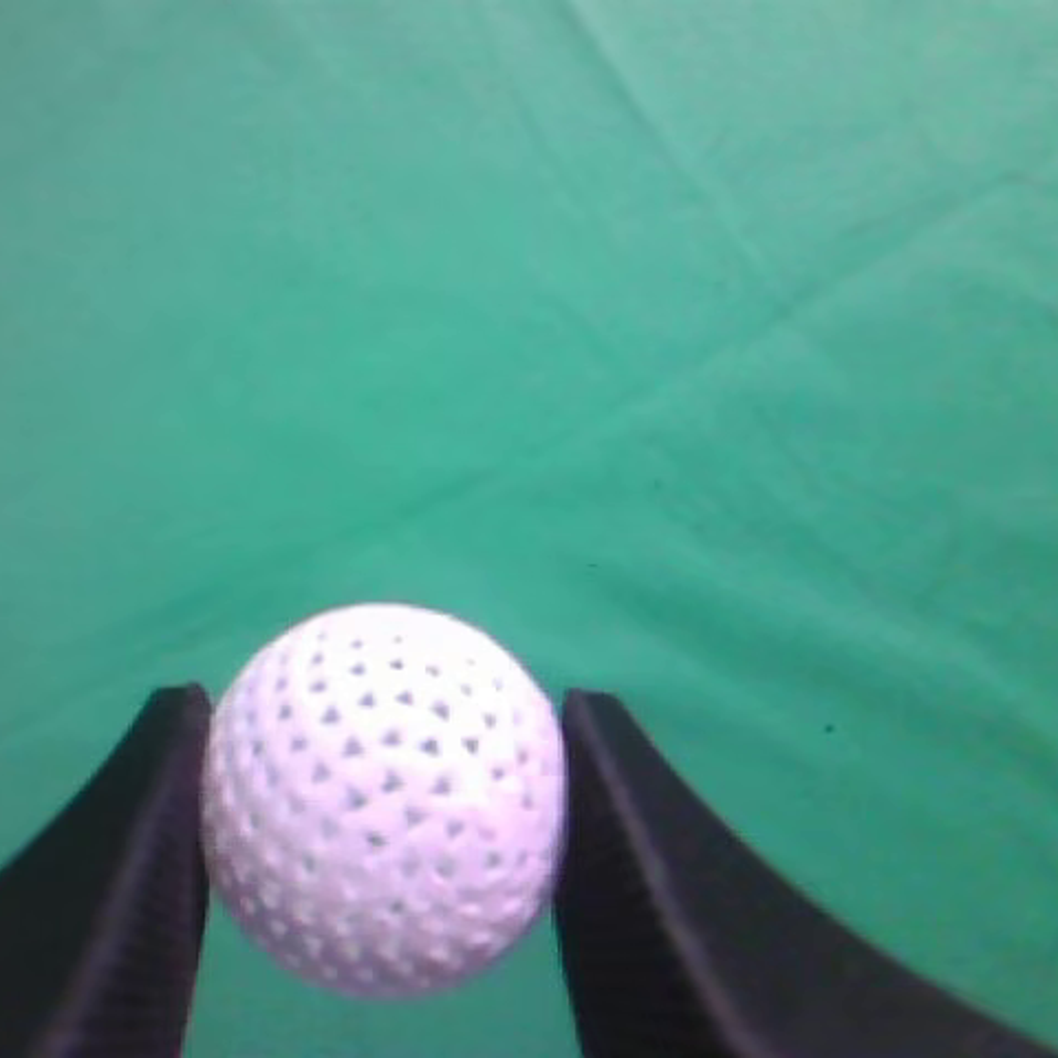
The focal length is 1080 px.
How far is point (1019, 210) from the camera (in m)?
0.309
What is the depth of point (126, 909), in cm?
7.7
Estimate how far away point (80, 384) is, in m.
0.333
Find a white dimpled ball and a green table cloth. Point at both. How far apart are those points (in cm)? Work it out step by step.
White dimpled ball: pixel (384, 772), depth ≈ 10.0 cm
Green table cloth: pixel (115, 336), depth ≈ 33.3 cm
Offset in the image plane ≈ 10.9 cm
Depth offset = 33.3 - 10.0 = 23.3 cm
Straight-line distance = sqrt(offset in the image plane^2 + depth offset^2) = sqrt(10.9^2 + 23.3^2) = 25.7 cm
